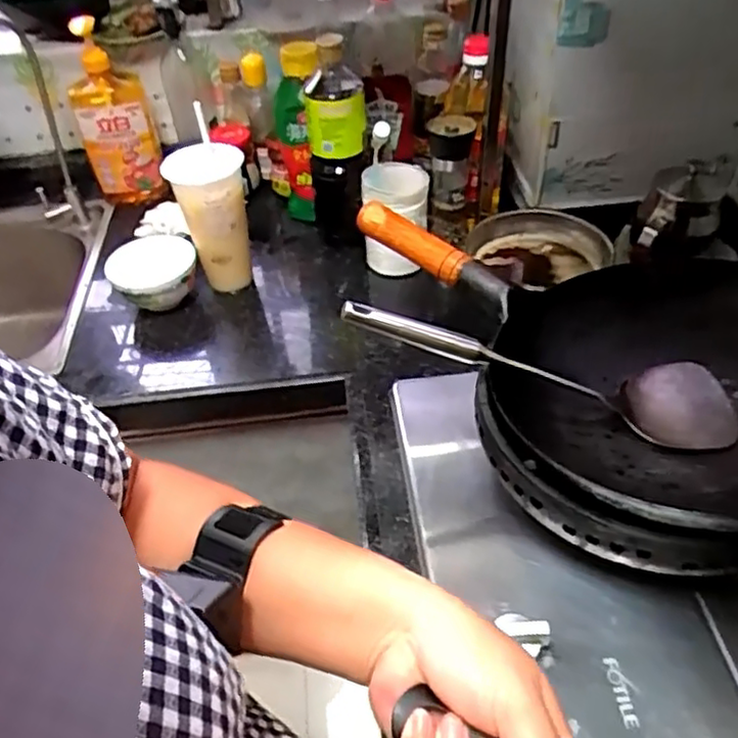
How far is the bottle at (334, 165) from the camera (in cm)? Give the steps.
Endpoints: (331, 66), (347, 245)
Physical size ≈ 23.9 cm
Size in the image = √((347 − 331)² + (245 − 66)²) = 180 px
Focal length ≈ 680 px
Distance = focal length × physical size / size in the image = 680 × 23.9 / 180 = 90.3 cm
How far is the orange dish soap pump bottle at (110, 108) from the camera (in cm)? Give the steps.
Endpoints: (82, 15), (143, 203)
Physical size ≈ 29.5 cm
Size in the image = √((143 − 82)² + (203 − 15)²) = 198 px
Distance = focal length × physical size / size in the image = 680 × 29.5 / 198 = 101.3 cm
